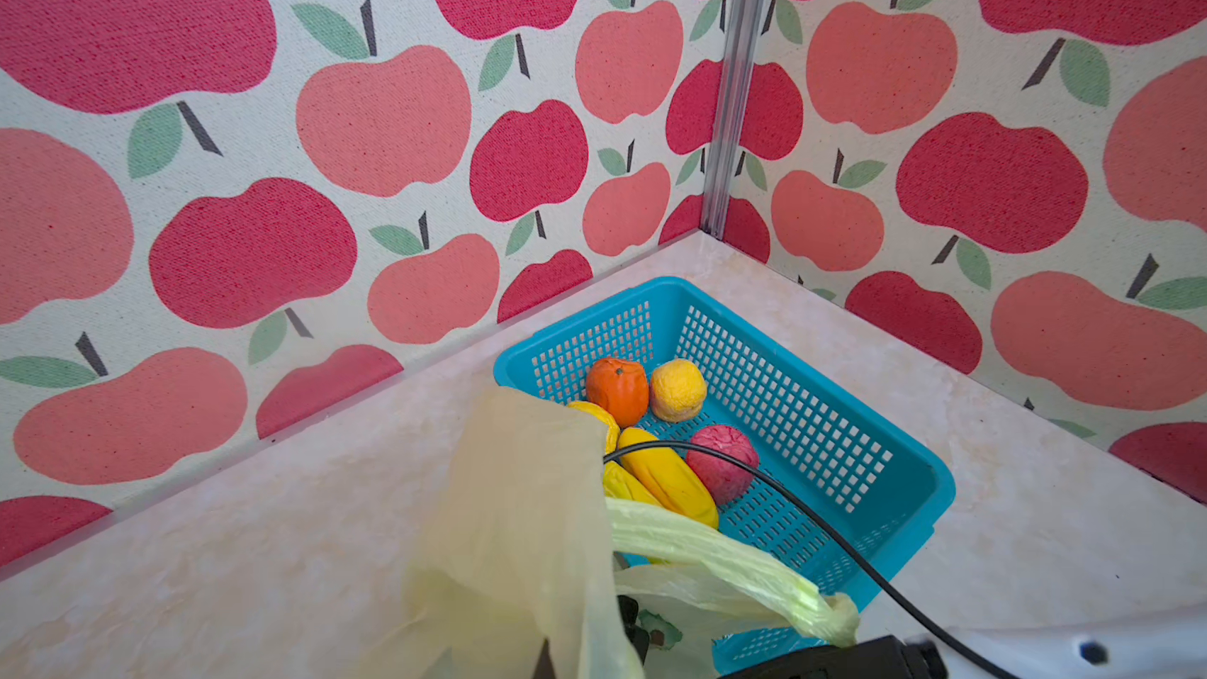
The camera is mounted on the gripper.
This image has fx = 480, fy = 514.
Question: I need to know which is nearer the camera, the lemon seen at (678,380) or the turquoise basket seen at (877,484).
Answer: The turquoise basket

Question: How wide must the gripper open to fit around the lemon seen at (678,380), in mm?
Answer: About 61 millimetres

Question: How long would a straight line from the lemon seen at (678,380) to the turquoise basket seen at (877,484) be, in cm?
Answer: About 20.4 centimetres

